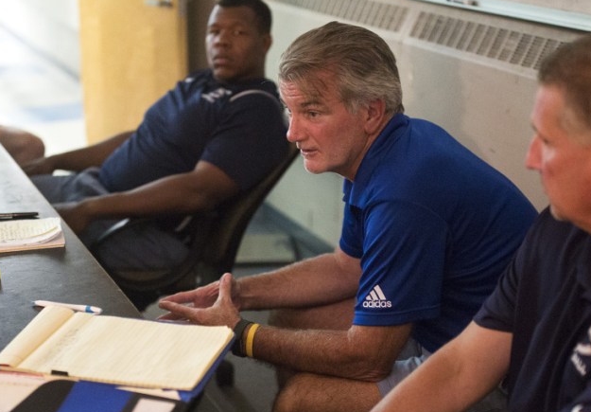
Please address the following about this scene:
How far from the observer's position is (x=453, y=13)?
9.61 ft

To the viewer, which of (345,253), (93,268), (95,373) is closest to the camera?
(95,373)

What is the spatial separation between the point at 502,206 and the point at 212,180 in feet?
3.64

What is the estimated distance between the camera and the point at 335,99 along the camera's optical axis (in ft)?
6.30

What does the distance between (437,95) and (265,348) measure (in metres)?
1.34

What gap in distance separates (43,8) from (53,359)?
7.56 metres

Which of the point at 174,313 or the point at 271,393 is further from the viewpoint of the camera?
the point at 271,393

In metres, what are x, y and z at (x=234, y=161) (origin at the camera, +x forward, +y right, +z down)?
(2.77, -0.19, -0.14)

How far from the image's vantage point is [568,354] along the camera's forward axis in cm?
129

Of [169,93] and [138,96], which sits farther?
[138,96]

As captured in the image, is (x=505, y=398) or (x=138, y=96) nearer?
(x=505, y=398)

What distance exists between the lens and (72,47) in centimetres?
790

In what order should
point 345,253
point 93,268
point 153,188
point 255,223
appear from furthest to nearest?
point 255,223
point 153,188
point 345,253
point 93,268

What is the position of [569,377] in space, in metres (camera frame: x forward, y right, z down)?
(1.26, 0.39, 0.24)

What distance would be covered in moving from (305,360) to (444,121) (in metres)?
1.31

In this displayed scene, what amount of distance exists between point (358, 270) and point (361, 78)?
50 centimetres

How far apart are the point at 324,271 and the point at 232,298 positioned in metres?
0.25

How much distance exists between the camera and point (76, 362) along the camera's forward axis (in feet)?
4.45

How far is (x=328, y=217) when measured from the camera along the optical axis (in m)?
3.89

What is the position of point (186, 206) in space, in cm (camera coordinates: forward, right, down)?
(274, -33, 0)

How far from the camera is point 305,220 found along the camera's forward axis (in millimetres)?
4145

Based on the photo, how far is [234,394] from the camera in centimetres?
293

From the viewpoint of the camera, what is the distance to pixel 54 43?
28.1 ft
